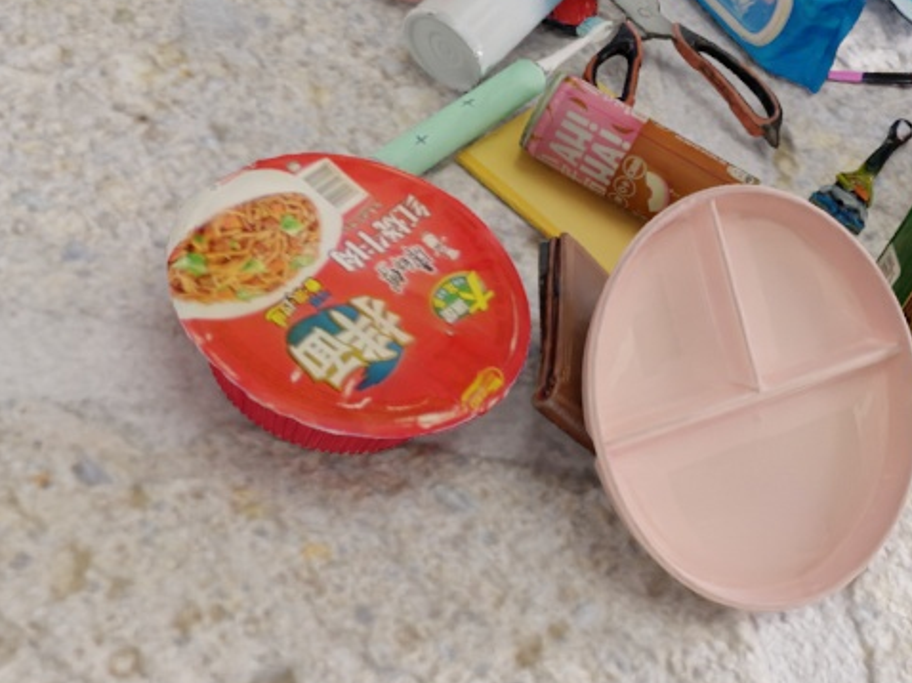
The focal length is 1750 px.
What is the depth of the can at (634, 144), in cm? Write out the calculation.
Edges: (559, 78), (745, 184)
Physical size across the view ≈ 13.3 cm
Size in pixels = √((745 - 559)² + (184 - 78)²) = 214 px
Distance = focal length × physical size / size in pixels = 1750 × 13.3 / 214 = 108.8 cm
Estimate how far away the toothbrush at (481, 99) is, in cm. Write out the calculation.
Edges: (393, 166), (612, 24)
Physical size across the view ≈ 16.4 cm
Size in pixels = √((612 - 393)² + (166 - 24)²) = 261 px
Distance = focal length × physical size / size in pixels = 1750 × 16.4 / 261 = 110.0 cm
